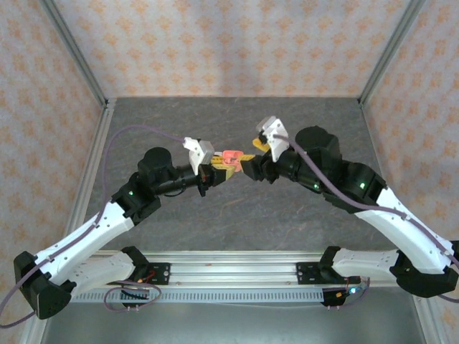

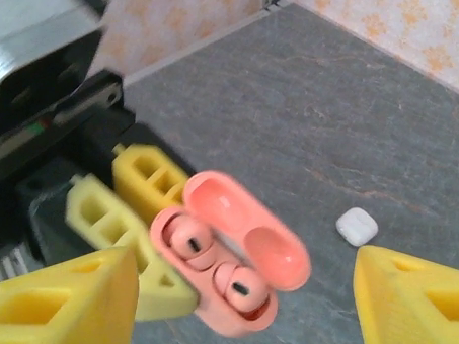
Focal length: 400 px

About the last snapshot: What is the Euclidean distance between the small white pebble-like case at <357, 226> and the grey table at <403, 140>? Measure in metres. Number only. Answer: 0.191
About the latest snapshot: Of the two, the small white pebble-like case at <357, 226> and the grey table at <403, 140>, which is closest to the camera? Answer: small white pebble-like case
